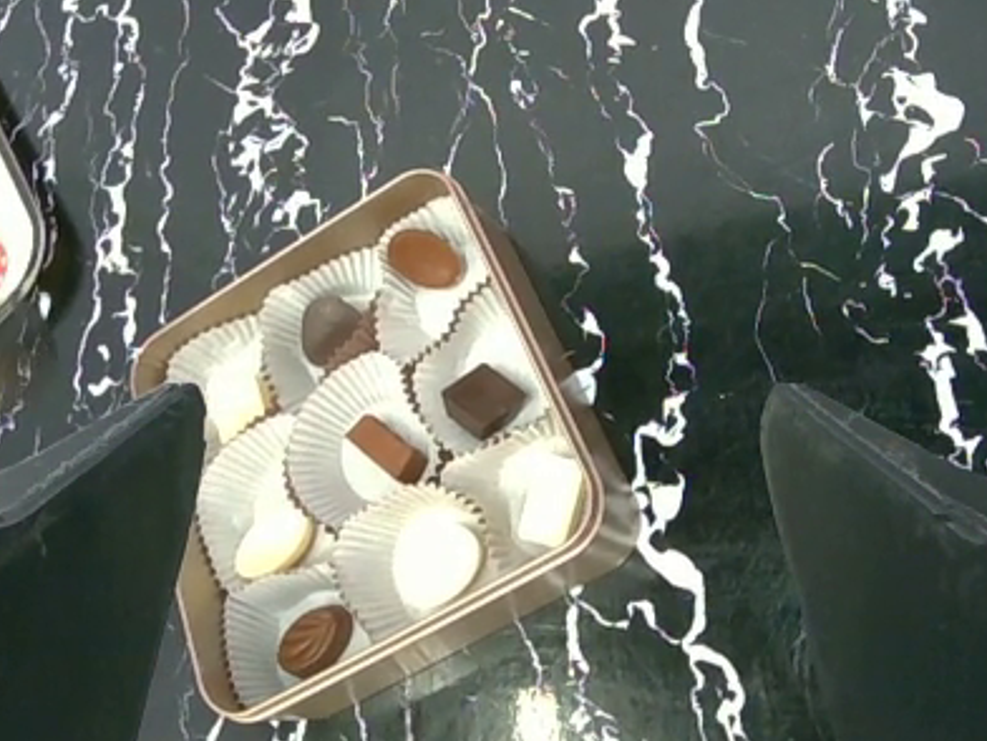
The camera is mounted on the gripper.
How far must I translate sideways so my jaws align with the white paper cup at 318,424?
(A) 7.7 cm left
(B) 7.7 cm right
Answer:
(A) 7.7 cm left
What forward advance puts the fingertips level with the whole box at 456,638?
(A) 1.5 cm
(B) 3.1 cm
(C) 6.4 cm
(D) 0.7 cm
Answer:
(C) 6.4 cm
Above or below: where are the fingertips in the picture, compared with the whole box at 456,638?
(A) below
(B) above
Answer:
(B) above
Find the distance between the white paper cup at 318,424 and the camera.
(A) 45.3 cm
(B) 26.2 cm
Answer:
(A) 45.3 cm
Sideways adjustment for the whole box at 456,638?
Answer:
1.2 cm left
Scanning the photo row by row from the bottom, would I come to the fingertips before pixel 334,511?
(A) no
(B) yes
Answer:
(A) no
